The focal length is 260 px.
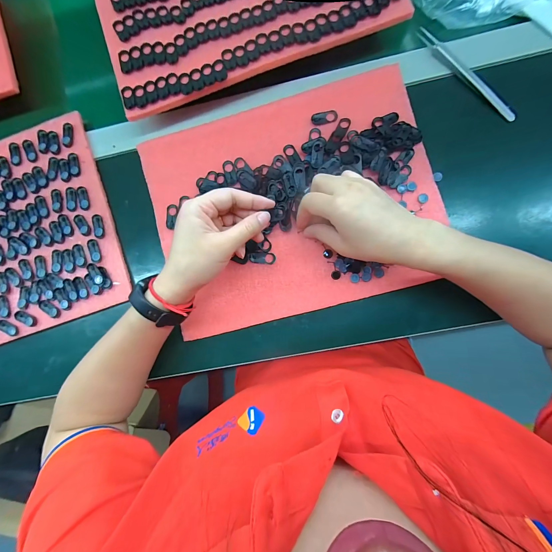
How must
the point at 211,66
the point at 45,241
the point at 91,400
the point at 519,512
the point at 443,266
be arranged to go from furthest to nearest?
1. the point at 45,241
2. the point at 211,66
3. the point at 91,400
4. the point at 443,266
5. the point at 519,512

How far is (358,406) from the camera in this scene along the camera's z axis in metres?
0.229

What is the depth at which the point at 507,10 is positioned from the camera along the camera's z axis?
31.1 cm

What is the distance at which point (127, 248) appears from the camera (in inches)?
13.35

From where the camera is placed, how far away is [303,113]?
316mm

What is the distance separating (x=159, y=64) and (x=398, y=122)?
298 millimetres

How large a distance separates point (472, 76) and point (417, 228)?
0.237 m

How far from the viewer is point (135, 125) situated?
357mm

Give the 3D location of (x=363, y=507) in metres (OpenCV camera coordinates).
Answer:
(0.058, 0.154, 0.171)

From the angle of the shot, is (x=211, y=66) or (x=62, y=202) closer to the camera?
(x=211, y=66)

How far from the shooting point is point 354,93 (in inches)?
12.33

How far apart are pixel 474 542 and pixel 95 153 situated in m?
0.507

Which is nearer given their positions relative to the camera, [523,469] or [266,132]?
[523,469]

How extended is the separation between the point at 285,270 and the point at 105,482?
25.6 centimetres

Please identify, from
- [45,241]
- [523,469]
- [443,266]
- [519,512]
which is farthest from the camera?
[45,241]

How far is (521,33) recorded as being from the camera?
314 mm

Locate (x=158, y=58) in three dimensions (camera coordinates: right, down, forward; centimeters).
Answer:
(-14.4, -26.7, 31.5)

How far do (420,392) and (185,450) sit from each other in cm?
22.6

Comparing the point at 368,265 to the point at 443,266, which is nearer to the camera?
the point at 443,266

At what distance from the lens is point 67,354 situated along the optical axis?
0.335 meters

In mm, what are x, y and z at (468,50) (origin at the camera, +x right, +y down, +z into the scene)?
(235, -276, 313)

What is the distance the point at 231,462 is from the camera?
0.695 feet

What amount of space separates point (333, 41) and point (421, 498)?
0.429 meters
